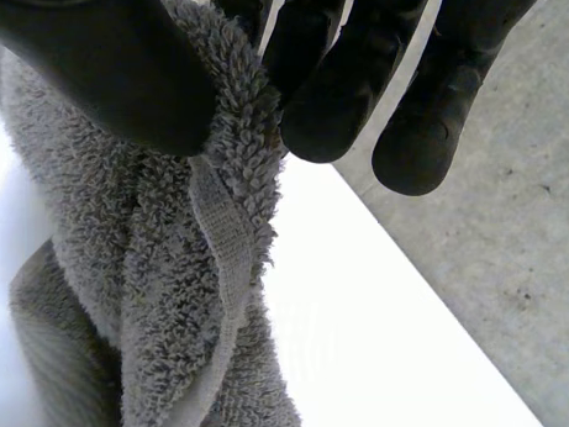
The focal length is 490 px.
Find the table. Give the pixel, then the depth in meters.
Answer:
(383, 402), 0.399 meters

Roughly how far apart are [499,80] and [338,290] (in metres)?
0.293

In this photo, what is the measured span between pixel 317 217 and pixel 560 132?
0.861 ft

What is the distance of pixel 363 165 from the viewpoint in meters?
0.630

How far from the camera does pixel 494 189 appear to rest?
21.61 inches

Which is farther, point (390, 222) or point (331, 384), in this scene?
point (390, 222)

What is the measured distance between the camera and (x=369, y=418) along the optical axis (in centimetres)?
37.7

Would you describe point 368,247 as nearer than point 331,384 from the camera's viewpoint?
No

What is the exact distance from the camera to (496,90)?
0.538 m

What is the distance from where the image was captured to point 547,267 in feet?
1.730

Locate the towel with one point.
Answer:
[174,316]

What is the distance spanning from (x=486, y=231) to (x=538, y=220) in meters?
0.053

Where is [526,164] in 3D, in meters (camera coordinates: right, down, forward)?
(0.257, -0.052, 0.530)

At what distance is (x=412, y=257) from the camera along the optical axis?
23.89 inches

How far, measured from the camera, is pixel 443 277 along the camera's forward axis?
58.7 cm

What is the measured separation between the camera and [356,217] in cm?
58.5

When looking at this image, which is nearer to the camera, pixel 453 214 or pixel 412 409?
pixel 412 409

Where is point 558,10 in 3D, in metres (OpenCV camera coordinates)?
(0.277, -0.206, 0.499)

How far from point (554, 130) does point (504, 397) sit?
28.3 centimetres
